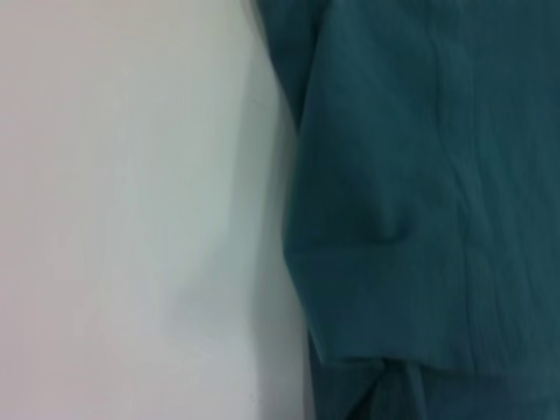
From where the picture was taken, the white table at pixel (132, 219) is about 18.0 centimetres away.
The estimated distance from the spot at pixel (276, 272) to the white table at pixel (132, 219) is 5.6 centimetres.
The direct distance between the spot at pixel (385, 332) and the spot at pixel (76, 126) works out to 13.0 centimetres.
